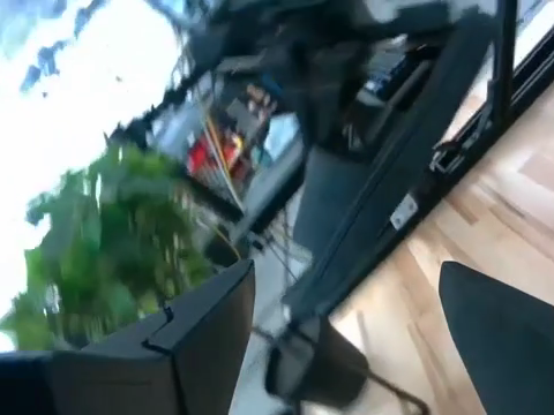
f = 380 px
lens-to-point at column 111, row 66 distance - 141.1 in
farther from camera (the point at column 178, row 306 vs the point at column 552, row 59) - the point at column 552, row 59
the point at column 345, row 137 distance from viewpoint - 10.3 in
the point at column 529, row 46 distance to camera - 21.0 in
